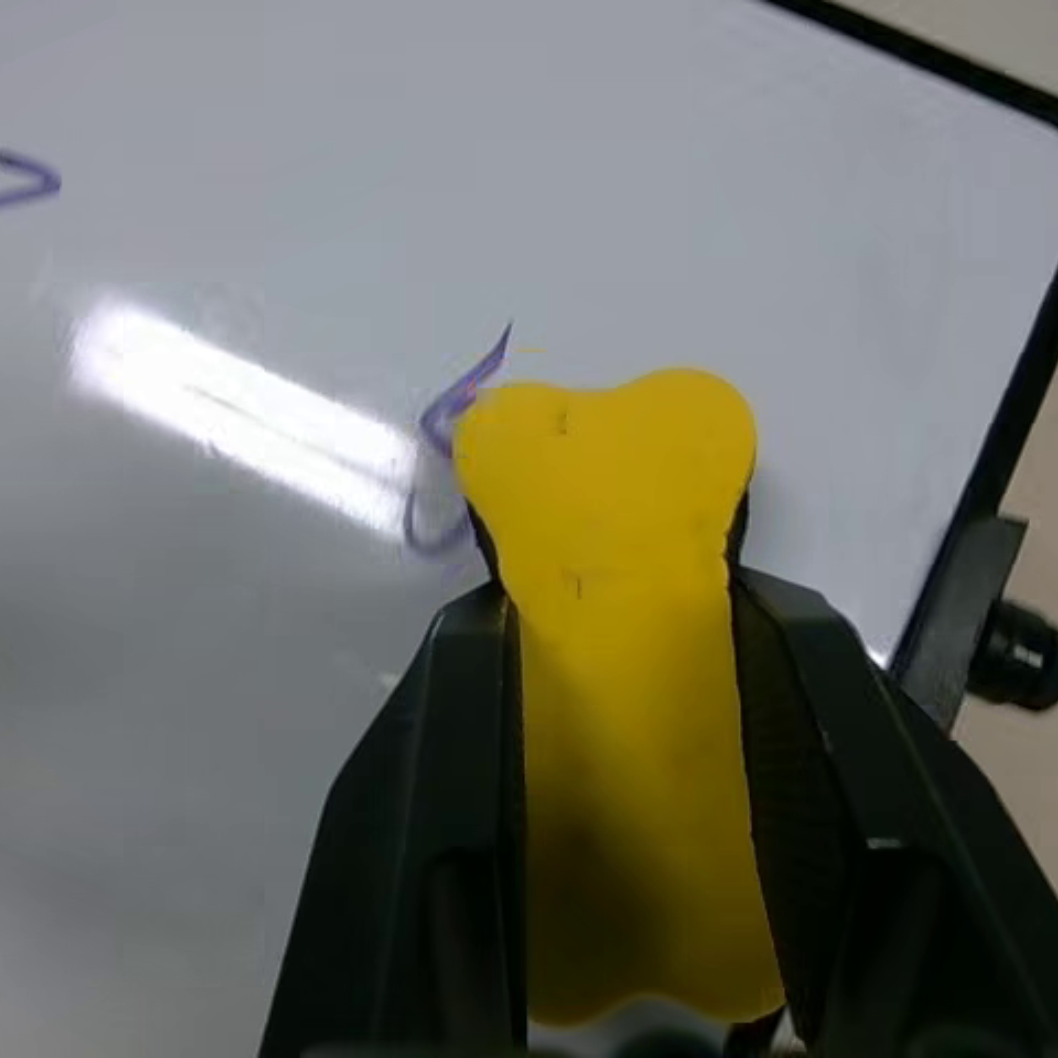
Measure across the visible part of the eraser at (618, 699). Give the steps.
Physical size: about 6.9 cm
Edge pixels: (604, 389), (633, 999)
Size in pixels = sqrt((633 - 604)^2 + (999 - 389)^2) = 611 px
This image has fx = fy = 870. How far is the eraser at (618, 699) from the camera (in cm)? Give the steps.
Depth = focal length * physical size / size in pixels = 870 * 6.9 / 611 = 9.8 cm
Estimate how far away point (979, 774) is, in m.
0.07
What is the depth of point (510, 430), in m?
0.11
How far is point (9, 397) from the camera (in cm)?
12.8
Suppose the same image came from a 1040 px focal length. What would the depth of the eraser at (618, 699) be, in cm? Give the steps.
Depth = focal length * physical size / size in pixels = 1040 * 6.9 / 611 = 11.7 cm
